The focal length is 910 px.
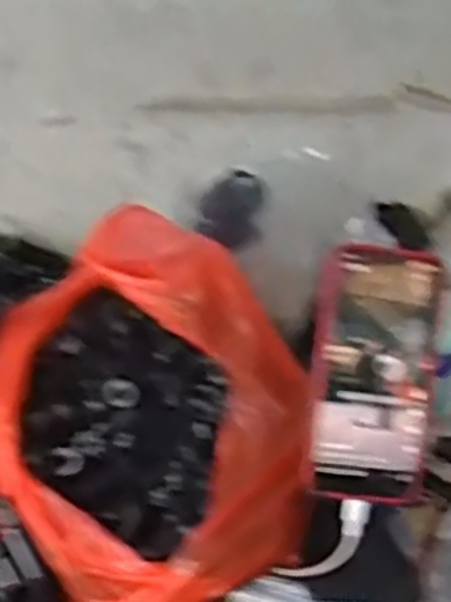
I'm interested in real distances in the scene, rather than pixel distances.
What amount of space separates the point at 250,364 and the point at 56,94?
34.5cm

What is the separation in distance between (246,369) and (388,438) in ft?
0.35

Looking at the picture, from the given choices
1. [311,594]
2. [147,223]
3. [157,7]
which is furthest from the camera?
[157,7]

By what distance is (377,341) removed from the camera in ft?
1.95

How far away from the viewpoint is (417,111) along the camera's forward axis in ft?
3.07

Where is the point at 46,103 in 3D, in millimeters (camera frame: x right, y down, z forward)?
(-152, -165, 837)

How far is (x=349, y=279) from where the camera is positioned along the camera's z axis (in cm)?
59.6

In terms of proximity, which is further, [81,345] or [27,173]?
[27,173]

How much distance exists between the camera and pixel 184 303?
61.7 centimetres

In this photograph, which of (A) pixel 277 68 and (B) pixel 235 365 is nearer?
(B) pixel 235 365

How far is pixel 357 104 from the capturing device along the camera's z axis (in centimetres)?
91.8

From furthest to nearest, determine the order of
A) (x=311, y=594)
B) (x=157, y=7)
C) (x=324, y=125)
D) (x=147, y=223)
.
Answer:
(x=324, y=125) > (x=157, y=7) > (x=147, y=223) > (x=311, y=594)

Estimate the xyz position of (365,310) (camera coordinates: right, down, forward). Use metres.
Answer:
(0.091, 0.007, 0.592)

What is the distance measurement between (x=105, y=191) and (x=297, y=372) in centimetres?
30.0

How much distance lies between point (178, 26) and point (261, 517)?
47.3cm

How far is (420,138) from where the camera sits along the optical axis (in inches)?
37.64

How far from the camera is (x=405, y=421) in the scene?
596mm

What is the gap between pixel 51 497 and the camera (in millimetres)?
567

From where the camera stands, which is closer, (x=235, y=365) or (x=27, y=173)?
(x=235, y=365)

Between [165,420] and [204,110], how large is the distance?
355 mm

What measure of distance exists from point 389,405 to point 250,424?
0.309 feet

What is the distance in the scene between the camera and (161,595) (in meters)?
0.54

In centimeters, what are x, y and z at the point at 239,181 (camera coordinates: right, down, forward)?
(1.3, -9.6, 78.0)
